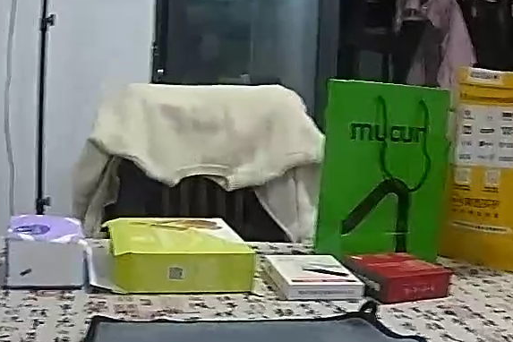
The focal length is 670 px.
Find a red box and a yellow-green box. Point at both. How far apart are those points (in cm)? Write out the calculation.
Red box: at (391, 278), depth ~ 79.3 cm
Yellow-green box: at (158, 253), depth ~ 79.3 cm
Offset in the image plane ~ 28.6 cm
Depth offset = 79.3 - 79.3 = 0.0 cm
Straight-line distance = sqrt(offset in the image plane**2 + depth offset**2) = sqrt(28.6**2 + 0.0**2) = 28.6 cm
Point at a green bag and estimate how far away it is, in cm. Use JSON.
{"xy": [386, 132], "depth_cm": 93.0}
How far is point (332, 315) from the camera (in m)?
0.748
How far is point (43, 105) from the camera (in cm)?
206.6
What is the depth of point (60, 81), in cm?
223.3
